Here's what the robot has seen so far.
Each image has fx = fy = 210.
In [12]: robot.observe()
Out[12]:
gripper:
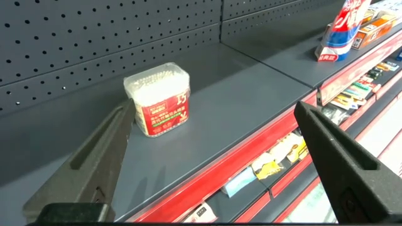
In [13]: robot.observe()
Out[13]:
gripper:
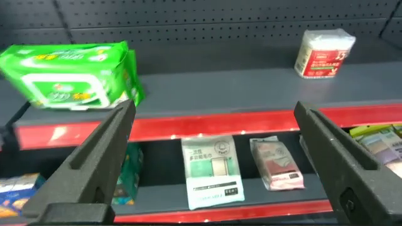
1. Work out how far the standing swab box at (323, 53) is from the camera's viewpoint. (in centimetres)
40 centimetres
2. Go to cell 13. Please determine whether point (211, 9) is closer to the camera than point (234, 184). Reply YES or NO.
YES
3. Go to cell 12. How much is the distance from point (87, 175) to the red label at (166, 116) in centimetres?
25 centimetres
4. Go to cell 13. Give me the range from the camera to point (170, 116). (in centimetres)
37 centimetres
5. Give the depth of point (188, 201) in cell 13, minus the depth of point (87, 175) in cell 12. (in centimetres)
63 centimetres
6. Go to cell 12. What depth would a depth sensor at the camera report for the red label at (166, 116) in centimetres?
32 centimetres
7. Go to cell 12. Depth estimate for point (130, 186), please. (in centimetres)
28 centimetres
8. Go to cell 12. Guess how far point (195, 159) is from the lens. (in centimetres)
30 centimetres
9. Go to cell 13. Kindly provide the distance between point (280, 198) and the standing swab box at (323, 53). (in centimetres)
49 centimetres
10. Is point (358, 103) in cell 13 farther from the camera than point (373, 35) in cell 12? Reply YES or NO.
NO
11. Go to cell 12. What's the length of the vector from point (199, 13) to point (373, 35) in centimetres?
47 centimetres
